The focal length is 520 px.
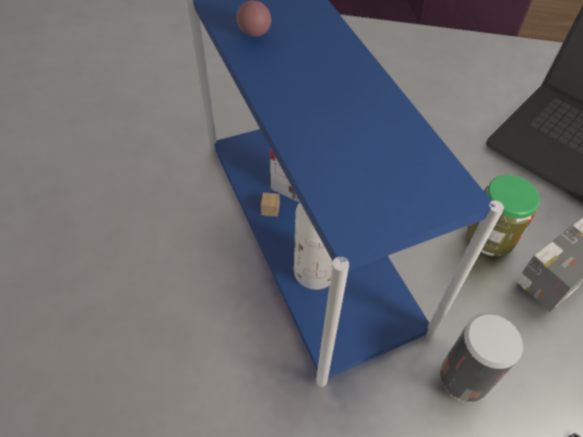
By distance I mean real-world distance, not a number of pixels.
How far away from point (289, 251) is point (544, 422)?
0.401m

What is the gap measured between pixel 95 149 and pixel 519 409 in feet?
2.482

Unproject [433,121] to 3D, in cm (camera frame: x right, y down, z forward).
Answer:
(26.7, -18.2, 95.6)

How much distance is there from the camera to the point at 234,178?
0.841 metres

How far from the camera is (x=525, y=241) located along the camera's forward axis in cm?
79.3

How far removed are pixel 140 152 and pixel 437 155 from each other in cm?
55.3

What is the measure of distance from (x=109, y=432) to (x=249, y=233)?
321mm

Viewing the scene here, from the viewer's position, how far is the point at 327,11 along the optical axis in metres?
0.666

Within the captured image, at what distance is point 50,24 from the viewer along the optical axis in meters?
1.107

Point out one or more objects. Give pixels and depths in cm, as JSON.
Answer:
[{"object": "ball", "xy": [253, 19], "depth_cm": 59.7}, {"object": "jar", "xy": [513, 214], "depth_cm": 69.4}, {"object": "cube", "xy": [270, 204], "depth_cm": 77.9}, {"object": "can", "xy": [480, 357], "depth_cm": 55.3}]

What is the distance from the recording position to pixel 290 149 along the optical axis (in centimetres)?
51.6

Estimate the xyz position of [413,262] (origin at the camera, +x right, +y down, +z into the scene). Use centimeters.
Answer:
(18.2, 6.6, 76.9)

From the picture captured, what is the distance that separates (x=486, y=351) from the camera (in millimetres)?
557

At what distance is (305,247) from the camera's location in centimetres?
64.9

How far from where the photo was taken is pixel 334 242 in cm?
44.9
